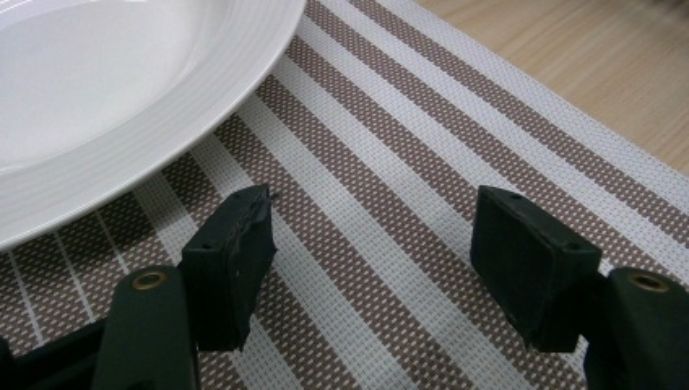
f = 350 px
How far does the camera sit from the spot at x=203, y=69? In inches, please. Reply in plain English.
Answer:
The spot at x=203, y=69 appears at a camera distance of 4.3 inches.
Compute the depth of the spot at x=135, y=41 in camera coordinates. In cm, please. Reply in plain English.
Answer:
From the lens, the spot at x=135, y=41 is about 15.0 centimeters away.
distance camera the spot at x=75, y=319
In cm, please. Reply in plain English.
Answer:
The distance between the lens and the spot at x=75, y=319 is 9.7 centimeters.
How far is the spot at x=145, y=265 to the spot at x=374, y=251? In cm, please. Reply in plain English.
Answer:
A straight line from the spot at x=145, y=265 to the spot at x=374, y=251 would be 6.9 centimeters long.
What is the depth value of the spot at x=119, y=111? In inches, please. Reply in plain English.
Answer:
From where the picture was taken, the spot at x=119, y=111 is about 5.1 inches away.
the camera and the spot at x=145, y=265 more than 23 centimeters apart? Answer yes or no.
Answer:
No.
